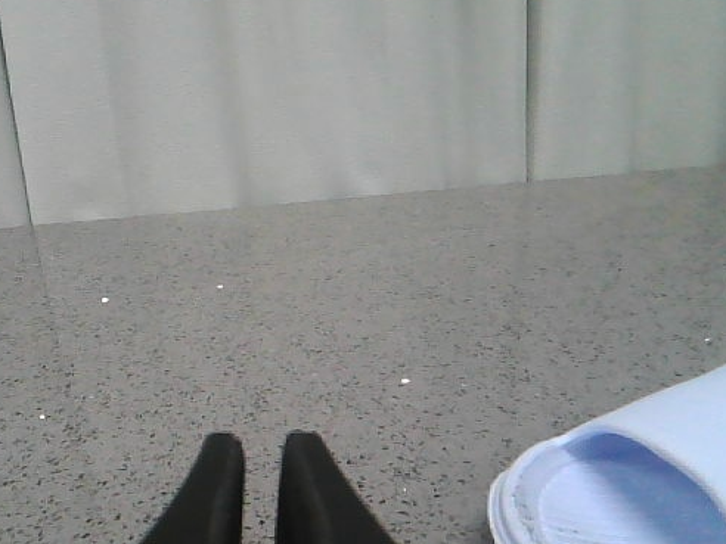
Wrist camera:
Left or right: where is the slipper @ x=611, y=515 relative to the jaws?

Pretty sure it's right.

How much further along its pointing direction must the tool tip go to reach the level of the slipper @ x=611, y=515 in centimetres?

7.9 cm or so.

